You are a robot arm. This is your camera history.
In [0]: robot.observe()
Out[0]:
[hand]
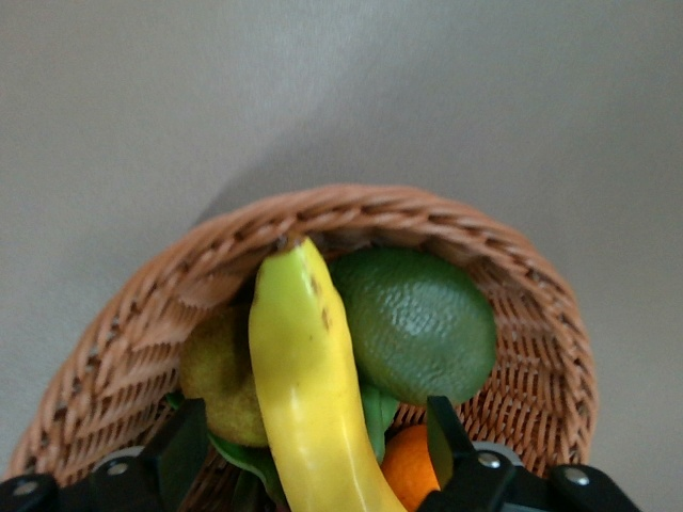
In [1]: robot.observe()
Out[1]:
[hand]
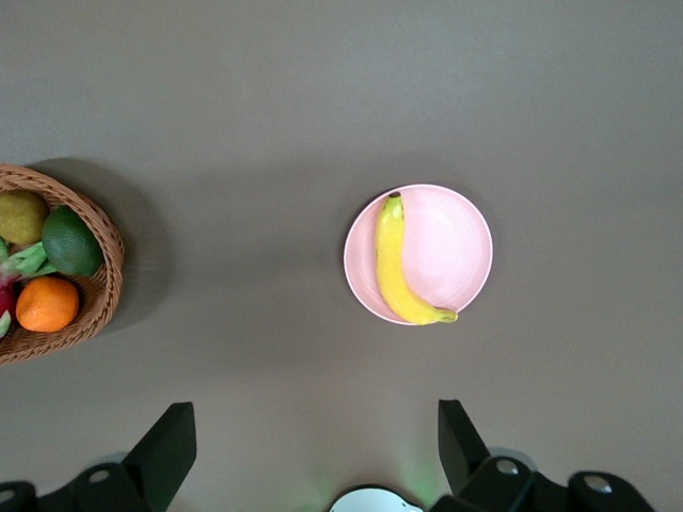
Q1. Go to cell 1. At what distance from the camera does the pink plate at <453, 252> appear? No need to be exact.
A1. Estimated at 22 inches.

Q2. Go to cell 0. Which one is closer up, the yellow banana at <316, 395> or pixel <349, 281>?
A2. The yellow banana at <316, 395> is closer to the camera.

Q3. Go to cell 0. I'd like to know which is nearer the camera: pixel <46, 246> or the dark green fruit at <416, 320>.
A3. That's the dark green fruit at <416, 320>.

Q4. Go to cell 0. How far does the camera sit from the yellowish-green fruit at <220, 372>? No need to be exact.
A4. Looks like 7 inches.

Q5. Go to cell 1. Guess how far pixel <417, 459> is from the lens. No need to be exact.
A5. Roughly 27 inches from the viewpoint.

